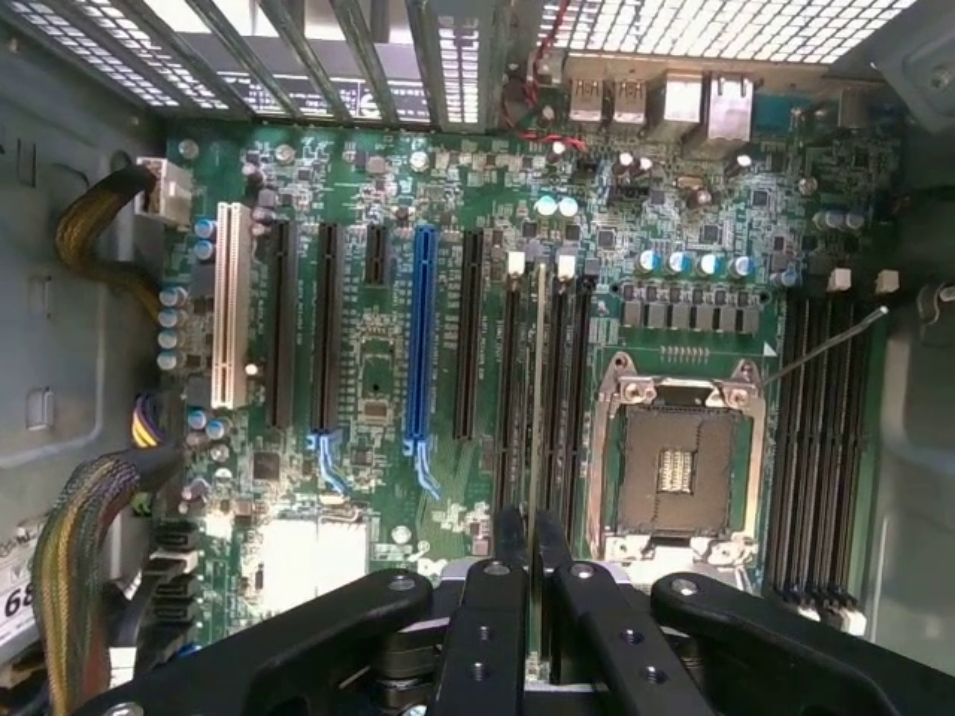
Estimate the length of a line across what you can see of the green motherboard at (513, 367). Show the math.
Real span ≈ 27.0 cm
Endpoints: (167, 384), (781, 355)
Apparent span = √((781 - 167)² + (384 - 355)²) = 615 px
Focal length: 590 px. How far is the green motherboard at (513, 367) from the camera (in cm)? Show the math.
Depth = focal length × real span / apparent span = 590 × 27.0 / 615 = 25.9 cm
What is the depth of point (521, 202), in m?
0.253
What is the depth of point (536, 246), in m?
0.253
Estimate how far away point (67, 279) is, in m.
0.206
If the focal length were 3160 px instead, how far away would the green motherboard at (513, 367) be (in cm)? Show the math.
Depth = focal length × real span / apparent span = 3160 × 27.0 / 615 = 138.7 cm
